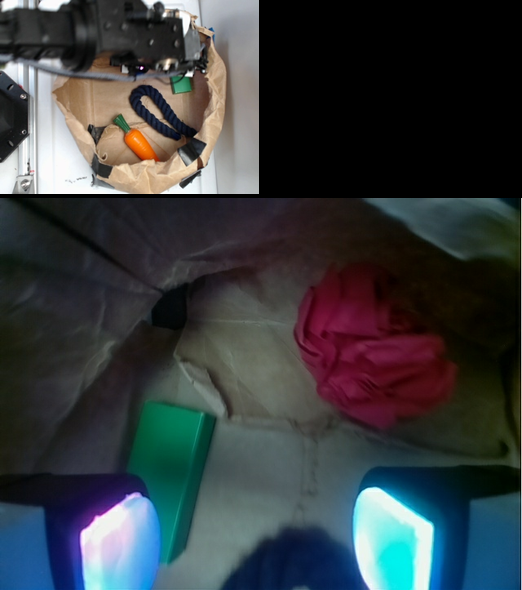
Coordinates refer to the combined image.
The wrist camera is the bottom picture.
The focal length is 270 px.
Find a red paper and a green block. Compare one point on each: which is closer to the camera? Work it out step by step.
Red paper: at (371, 354), depth: about 8.8 cm
Green block: at (172, 469), depth: about 11.0 cm
Compare the depths: 8.8 < 11.0
Closer: red paper
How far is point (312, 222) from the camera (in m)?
0.092
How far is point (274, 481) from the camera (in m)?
0.117
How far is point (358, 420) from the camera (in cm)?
11.2
